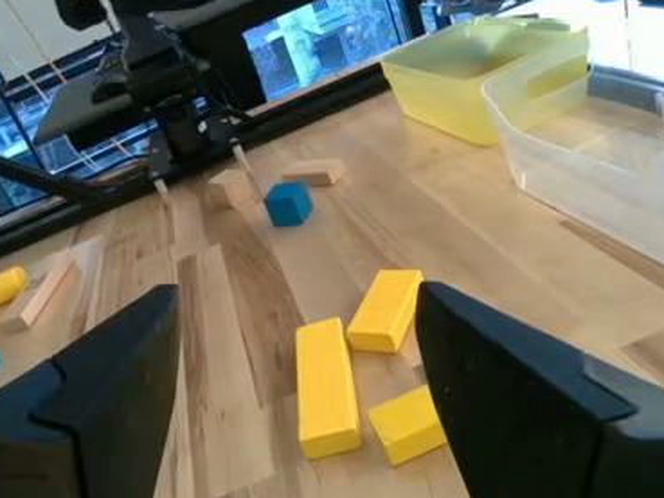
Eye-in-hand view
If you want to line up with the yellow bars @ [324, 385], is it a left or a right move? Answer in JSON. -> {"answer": "right"}
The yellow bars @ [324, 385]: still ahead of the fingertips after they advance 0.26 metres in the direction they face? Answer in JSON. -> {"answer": false}
